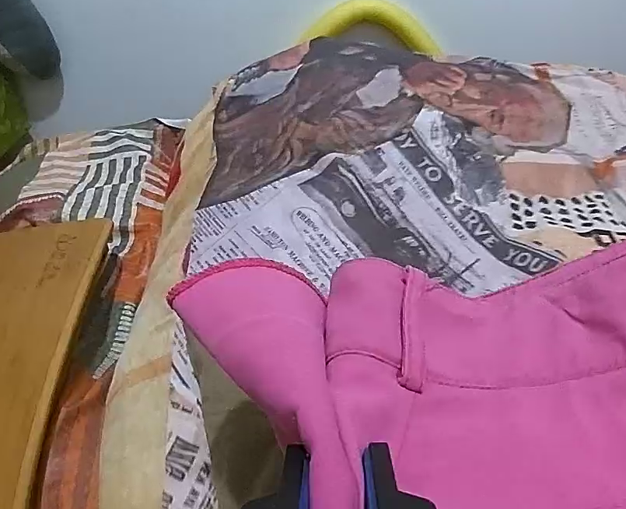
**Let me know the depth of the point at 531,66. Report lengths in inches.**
21.8 inches, roughly.

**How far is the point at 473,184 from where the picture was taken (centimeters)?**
Looks like 44.3 centimeters.

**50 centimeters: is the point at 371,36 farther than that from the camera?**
Yes.

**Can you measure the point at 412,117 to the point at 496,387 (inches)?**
Estimated: 14.8 inches.

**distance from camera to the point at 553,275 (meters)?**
0.178 meters from the camera.

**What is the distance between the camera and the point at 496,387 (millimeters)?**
Its depth is about 143 millimeters.

